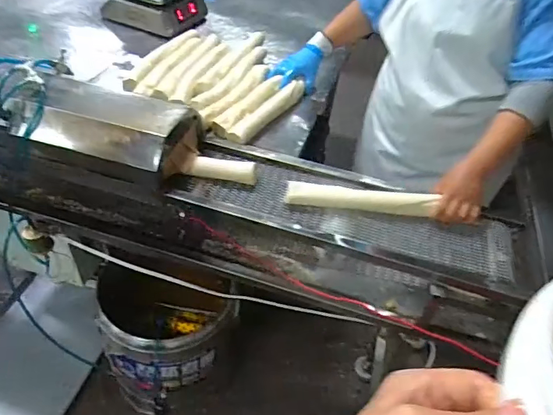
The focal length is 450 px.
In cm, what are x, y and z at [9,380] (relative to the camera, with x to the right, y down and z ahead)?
(-82.1, 53.3, 139.6)

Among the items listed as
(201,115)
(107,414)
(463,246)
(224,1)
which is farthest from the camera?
(224,1)

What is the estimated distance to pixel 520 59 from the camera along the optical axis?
0.927 meters

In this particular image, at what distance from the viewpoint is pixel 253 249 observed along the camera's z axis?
104.8 cm

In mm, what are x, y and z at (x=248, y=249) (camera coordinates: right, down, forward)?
(-64, 96, 1048)

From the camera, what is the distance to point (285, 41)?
58.20 inches

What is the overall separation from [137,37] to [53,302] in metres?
0.978

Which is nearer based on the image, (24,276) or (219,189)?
(219,189)

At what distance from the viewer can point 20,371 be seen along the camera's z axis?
1408 mm

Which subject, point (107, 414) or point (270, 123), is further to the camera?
point (107, 414)

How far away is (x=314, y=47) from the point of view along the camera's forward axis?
3.911 ft

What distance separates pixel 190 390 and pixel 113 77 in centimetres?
95.9

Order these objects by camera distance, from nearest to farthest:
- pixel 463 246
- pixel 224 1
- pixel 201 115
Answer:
pixel 463 246 → pixel 201 115 → pixel 224 1

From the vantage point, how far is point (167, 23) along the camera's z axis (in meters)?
1.392

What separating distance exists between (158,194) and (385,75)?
641 millimetres

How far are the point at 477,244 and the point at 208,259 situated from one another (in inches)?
23.65

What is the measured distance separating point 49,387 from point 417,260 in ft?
3.844

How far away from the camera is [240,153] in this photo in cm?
102.9

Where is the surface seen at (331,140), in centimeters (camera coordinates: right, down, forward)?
(26.1, -31.6, 215.2)

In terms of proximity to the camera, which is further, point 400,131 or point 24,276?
point 24,276

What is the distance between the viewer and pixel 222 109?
1.074 metres

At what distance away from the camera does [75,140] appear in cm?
91.9

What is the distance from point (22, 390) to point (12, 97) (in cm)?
94.2
